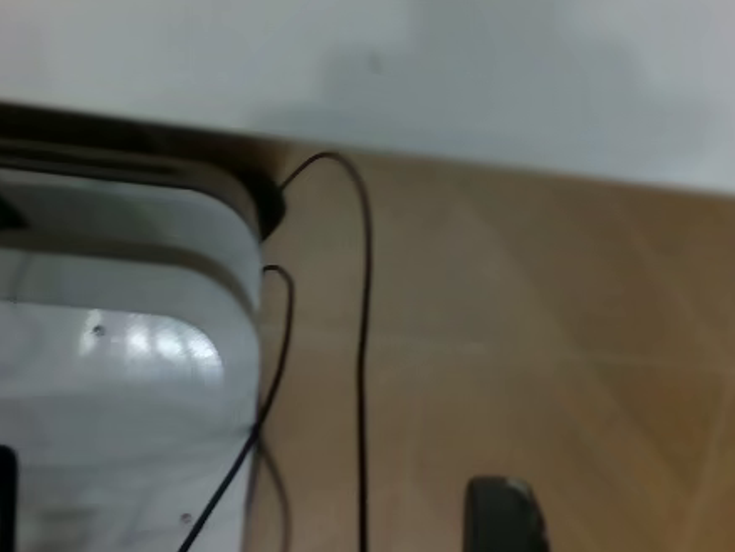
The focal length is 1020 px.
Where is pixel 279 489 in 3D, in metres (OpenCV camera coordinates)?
(-0.099, 0.240, 1.146)

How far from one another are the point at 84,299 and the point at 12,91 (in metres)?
0.356

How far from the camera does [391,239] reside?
1.042 m

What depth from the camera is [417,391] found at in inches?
43.58

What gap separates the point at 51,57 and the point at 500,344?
2.637 ft

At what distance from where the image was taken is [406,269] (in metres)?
1.055

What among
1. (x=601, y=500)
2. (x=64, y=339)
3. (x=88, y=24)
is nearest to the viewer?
(x=88, y=24)

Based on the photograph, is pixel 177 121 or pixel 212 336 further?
pixel 212 336

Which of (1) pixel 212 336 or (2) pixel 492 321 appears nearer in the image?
(1) pixel 212 336

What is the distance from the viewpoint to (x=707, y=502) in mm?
1186

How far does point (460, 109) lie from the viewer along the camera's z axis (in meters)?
0.363

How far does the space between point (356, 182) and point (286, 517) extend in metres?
0.404

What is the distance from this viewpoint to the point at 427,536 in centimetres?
118.0

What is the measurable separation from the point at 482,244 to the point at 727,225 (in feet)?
0.822

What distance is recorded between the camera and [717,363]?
111.9 cm

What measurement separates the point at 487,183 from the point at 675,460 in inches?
15.58

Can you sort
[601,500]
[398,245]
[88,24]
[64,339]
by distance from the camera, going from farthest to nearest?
1. [601,500]
2. [398,245]
3. [64,339]
4. [88,24]

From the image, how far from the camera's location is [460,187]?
1028 millimetres

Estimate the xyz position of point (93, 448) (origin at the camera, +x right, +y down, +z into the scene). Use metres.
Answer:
(-0.201, 0.127, 0.746)

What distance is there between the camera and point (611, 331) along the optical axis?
3.592 ft

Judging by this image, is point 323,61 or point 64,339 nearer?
point 323,61

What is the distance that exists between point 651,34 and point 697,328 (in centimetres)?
79.5

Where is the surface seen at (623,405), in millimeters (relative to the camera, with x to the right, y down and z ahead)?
(278, 141, 1129)
